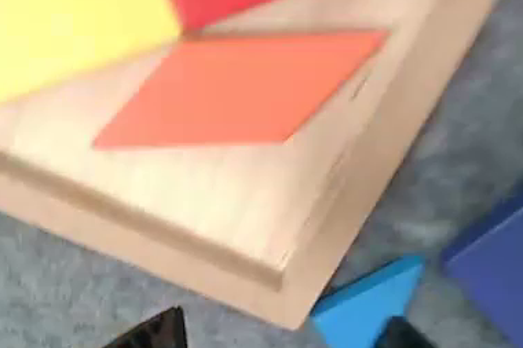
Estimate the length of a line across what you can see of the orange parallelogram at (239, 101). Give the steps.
True size: about 2.7 cm
Edges: (238, 36), (241, 143)
Apparent size = sqrt((241 - 238)^2 + (143 - 36)^2) = 107 px
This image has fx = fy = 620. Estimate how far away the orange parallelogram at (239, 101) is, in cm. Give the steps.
Distance = focal length * true size / apparent size = 620 * 2.7 / 107 = 15.6 cm
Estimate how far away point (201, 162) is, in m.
0.166
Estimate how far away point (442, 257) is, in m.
0.174
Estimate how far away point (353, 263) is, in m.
0.179
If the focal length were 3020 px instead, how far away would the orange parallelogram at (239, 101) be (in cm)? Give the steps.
Distance = focal length * true size / apparent size = 3020 * 2.7 / 107 = 76.2 cm
